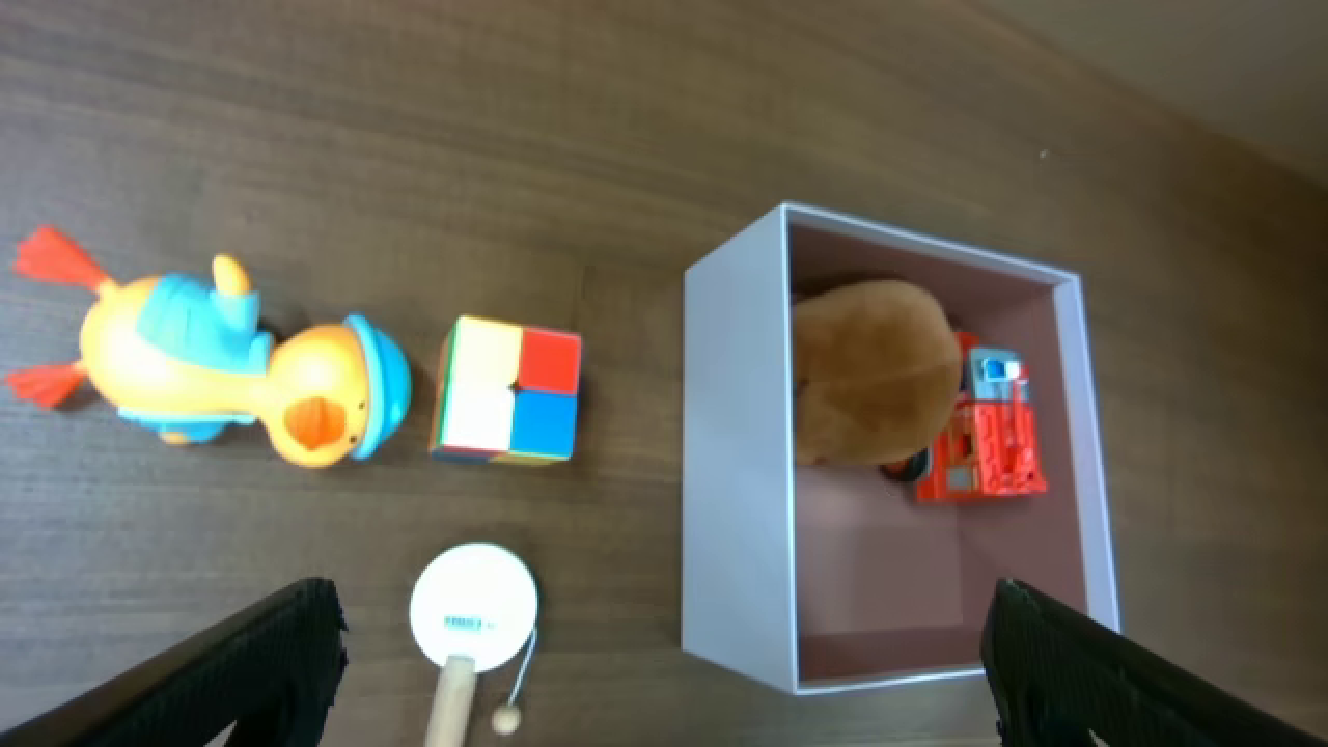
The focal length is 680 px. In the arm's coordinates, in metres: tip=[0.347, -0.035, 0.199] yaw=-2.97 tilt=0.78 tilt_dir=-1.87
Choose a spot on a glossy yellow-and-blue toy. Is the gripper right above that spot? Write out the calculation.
Glossy yellow-and-blue toy: at (196, 374)
Spot straight below the gripper: (460, 554)
Offset right in the picture ~ -0.093 m
Offset up in the picture ~ 0.059 m
Picture right, in the arm's axes = (cos(yaw), sin(yaw)) = (cos(-2.97), sin(-2.97)) = (-0.985, -0.171)
Picture up, in the arm's axes = (-sin(yaw), cos(yaw)) = (0.171, -0.985)
Move = offset right * picture right + offset up * picture up = -0.093 * (-0.985, -0.171) + 0.059 * (0.171, -0.985) = (0.102, -0.042) m
Goal = tip + move = (0.347, -0.035) + (0.102, -0.042) = (0.449, -0.077) m
Distance to move = sqrt(0.102**2 + (-0.042)**2) = 0.110 m
Lined up (within 0.02 m)? 0.110 >= 0.02, so no
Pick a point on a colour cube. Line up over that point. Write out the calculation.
Colour cube: at (509, 366)
Spot straight below the gripper: (460, 554)
Offset right in the picture ~ 0.008 m
Offset up in the picture ~ 0.072 m
Picture right, in the arm's axes = (cos(yaw), sin(yaw)) = (cos(-2.97), sin(-2.97)) = (-0.985, -0.171)
Picture up, in the arm's axes = (-sin(yaw), cos(yaw)) = (0.171, -0.985)
Move = offset right * picture right + offset up * picture up = 0.008 * (-0.985, -0.171) + 0.072 * (0.171, -0.985) = (0.004, -0.072) m
Goal = tip + move = (0.347, -0.035) + (0.004, -0.072) = (0.351, -0.107) m
Distance to move = sqrt(0.004**2 + (-0.072)**2) = 0.072 m
Lined up before moving (within 0.02 m)? 0.072 >= 0.02, so no
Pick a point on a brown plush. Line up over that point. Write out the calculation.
Brown plush: at (874, 339)
Spot straight below the gripper: (460, 554)
Offset right in the picture ~ 0.165 m
Offset up in the picture ~ 0.095 m
Picture right, in the arm's axes = (cos(yaw), sin(yaw)) = (cos(-2.97), sin(-2.97)) = (-0.985, -0.171)
Picture up, in the arm's axes = (-sin(yaw), cos(yaw)) = (0.171, -0.985)
Move = offset right * picture right + offset up * picture up = 0.165 * (-0.985, -0.171) + 0.095 * (0.171, -0.985) = (-0.146, -0.122) m
Goal = tip + move = (0.347, -0.035) + (-0.146, -0.122) = (0.201, -0.157) m
Distance to move = sqrt((-0.146)**2 + (-0.122)**2) = 0.190 m
Lined up before moving (within 0.02 m)? 0.190 >= 0.02, so no
